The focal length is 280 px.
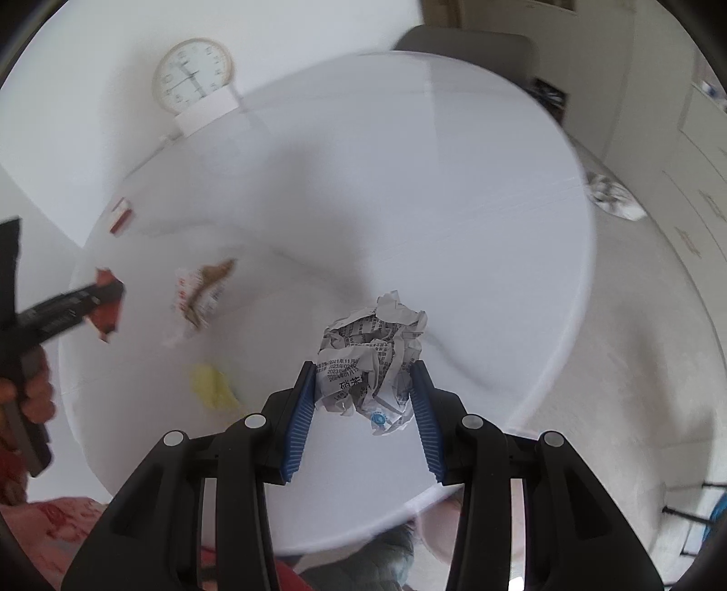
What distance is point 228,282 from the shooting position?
0.965 feet

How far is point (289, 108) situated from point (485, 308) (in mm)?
570

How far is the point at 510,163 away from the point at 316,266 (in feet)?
0.888

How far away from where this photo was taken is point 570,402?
743 millimetres

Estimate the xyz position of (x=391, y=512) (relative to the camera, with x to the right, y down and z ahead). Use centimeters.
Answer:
(2.1, 15.8, 16.4)

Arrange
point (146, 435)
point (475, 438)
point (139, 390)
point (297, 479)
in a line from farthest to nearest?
1. point (139, 390)
2. point (146, 435)
3. point (297, 479)
4. point (475, 438)

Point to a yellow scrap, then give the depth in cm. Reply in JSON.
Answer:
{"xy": [213, 386], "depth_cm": 21.9}

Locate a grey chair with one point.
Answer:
[477, 50]

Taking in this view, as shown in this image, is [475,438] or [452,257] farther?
[452,257]

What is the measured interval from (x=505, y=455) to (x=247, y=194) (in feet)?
1.366

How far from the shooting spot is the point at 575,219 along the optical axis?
235 mm

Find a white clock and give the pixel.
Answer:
(193,77)

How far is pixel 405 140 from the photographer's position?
0.345 metres

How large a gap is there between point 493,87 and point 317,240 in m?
0.485

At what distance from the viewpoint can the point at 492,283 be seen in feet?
0.745

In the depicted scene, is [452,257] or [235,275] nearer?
[452,257]

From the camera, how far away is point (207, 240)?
1.116 feet

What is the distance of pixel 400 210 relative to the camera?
286 millimetres

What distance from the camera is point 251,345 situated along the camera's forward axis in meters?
0.251

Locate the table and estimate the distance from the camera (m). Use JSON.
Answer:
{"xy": [454, 227], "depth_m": 0.262}

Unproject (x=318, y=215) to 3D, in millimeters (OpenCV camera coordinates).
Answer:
(-51, -95, 308)
